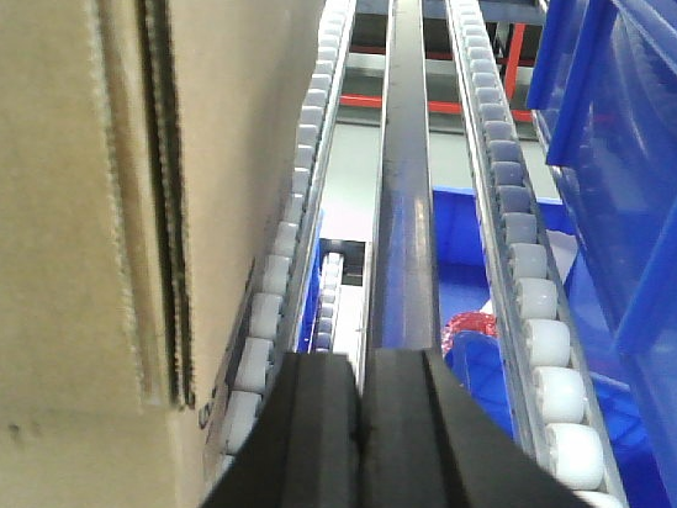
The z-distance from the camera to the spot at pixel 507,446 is 8.2 cm.
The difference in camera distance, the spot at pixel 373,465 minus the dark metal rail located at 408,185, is -36.2 cm.
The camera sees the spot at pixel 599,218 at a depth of 39.9 cm.
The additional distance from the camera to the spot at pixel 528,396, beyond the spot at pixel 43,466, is 15.7 cm.
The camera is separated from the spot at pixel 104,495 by 20.0 cm.
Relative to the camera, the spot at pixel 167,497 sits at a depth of 20.0 cm.
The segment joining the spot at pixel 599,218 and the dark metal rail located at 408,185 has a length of 13.1 cm.
